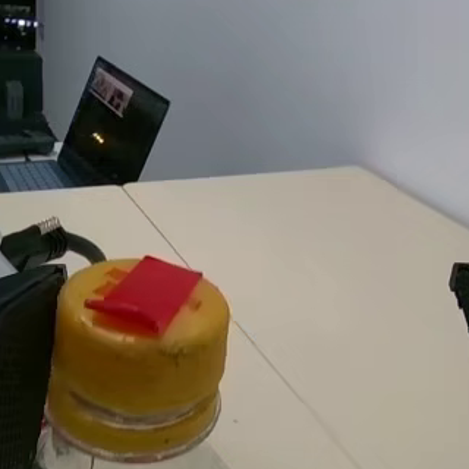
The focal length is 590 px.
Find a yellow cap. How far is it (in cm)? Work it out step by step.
Location: (132, 392)
Endpoints: (54, 350), (223, 368)
Span in the image = sqrt((223 - 54)**2 + (368 - 350)**2) = 170 px
Actual span ~ 2.6 cm
Depth = focal length * actual span / span in the image = 590 * 2.6 / 170 = 9.0 cm
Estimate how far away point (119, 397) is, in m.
0.088
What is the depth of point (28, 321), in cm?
7.9
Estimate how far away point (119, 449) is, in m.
0.092
